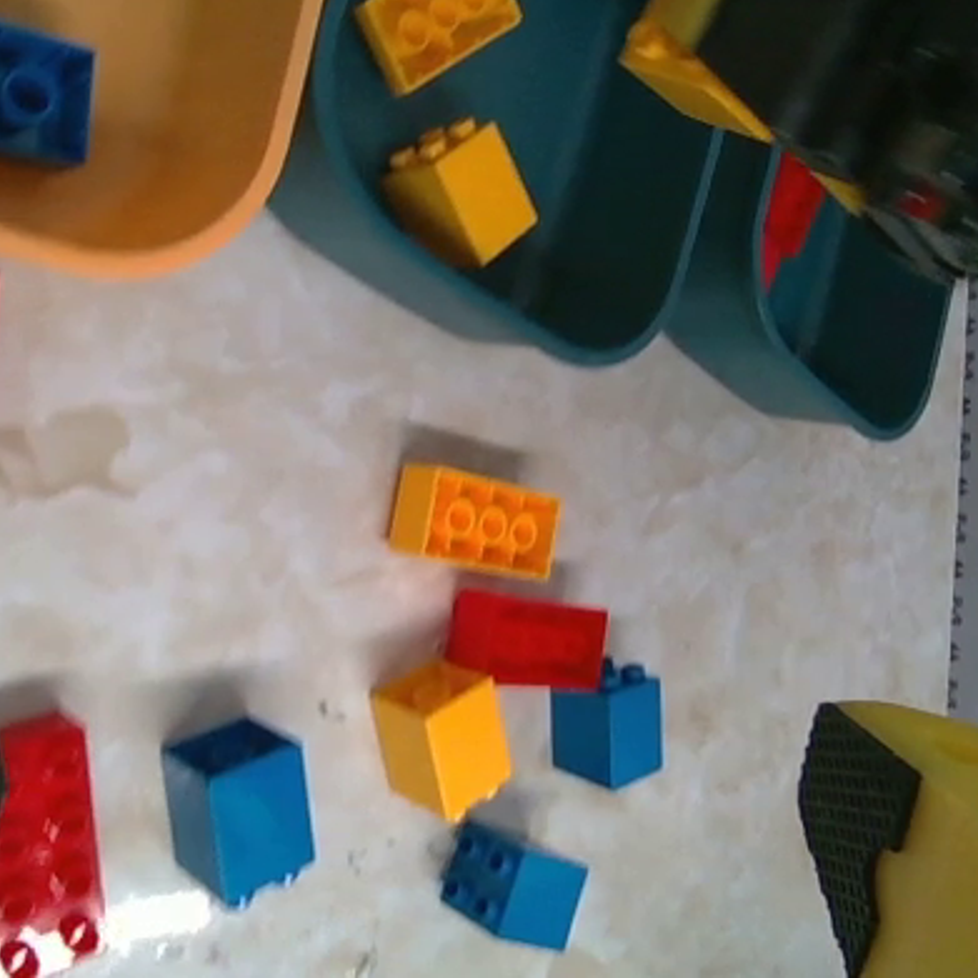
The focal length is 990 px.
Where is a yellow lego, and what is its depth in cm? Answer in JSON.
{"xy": [451, 8], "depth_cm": 34.0}
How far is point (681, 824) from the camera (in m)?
0.457
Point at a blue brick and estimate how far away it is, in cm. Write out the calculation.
Position in the image: (601, 729)
Edge pixels: (606, 659), (606, 786)
Size in pixels = 786 - 659 = 127 px
Real size ≈ 4.8 cm
Distance from the camera = focal length · real size / size in pixels = 990 · 4.8 / 127 = 37.4 cm
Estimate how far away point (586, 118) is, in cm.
40.9
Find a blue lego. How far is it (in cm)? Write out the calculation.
Position in the image: (236, 779)
Edge pixels: (227, 726), (250, 897)
Size in pixels = √((250 - 227)² + (897 - 726)²) = 173 px
Real size ≈ 4.9 cm
Distance from the camera = focal length · real size / size in pixels = 990 · 4.9 / 173 = 28.0 cm
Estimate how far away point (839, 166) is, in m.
0.216
